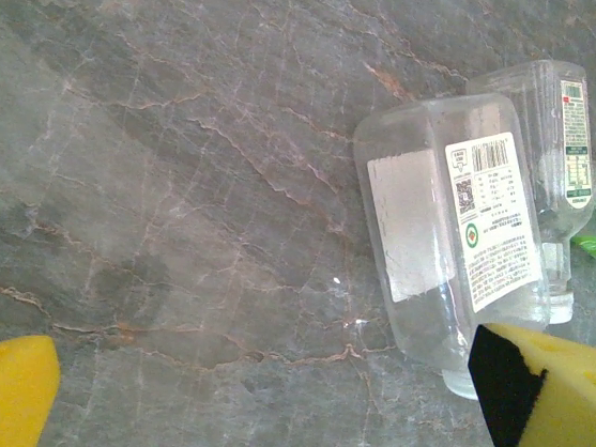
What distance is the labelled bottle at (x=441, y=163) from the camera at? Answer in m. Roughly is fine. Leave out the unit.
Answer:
0.20
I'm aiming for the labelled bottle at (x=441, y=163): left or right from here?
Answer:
right
